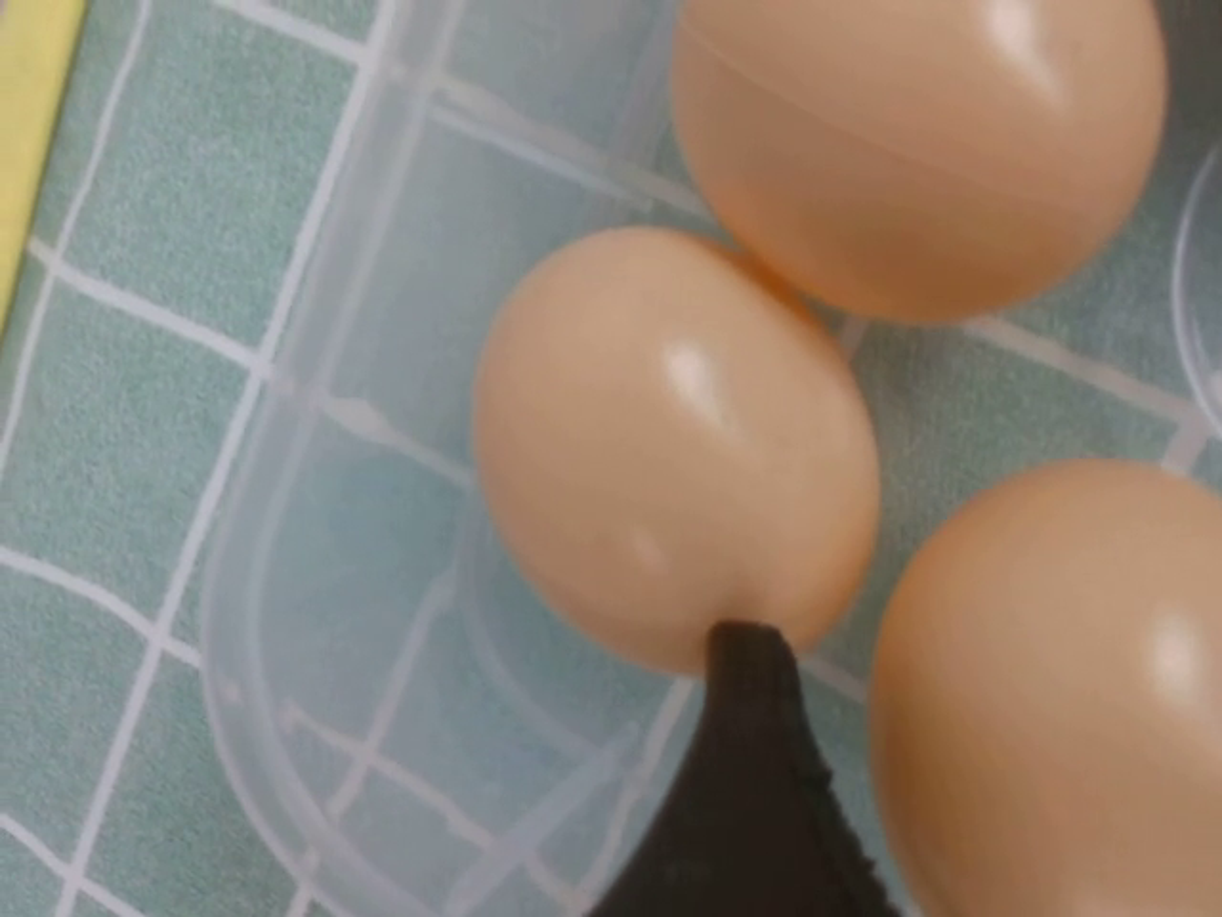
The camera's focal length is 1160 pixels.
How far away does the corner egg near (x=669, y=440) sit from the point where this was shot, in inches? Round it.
5 in
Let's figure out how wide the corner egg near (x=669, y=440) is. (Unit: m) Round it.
0.04 m
